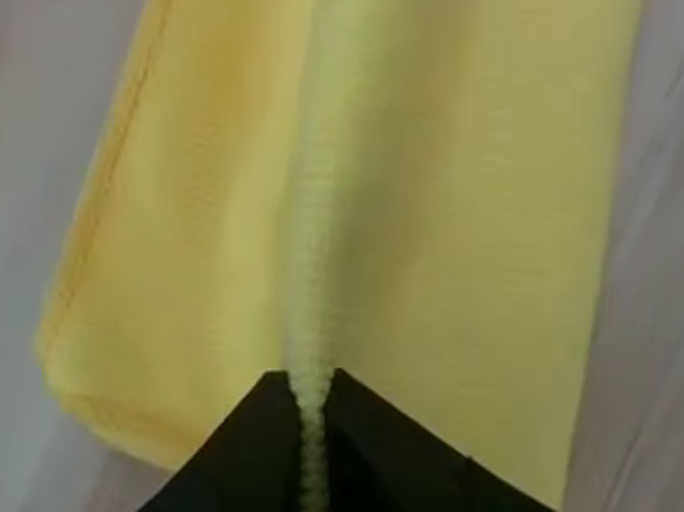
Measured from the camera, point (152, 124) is 15.4 centimetres away.
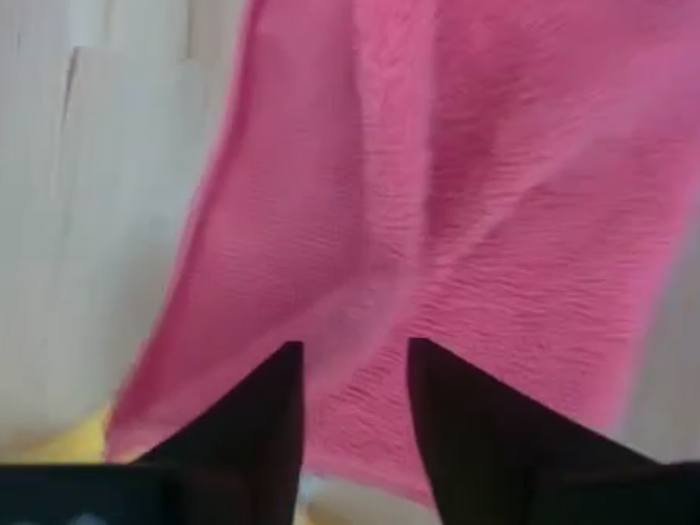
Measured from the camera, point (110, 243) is 15.0 centimetres away.
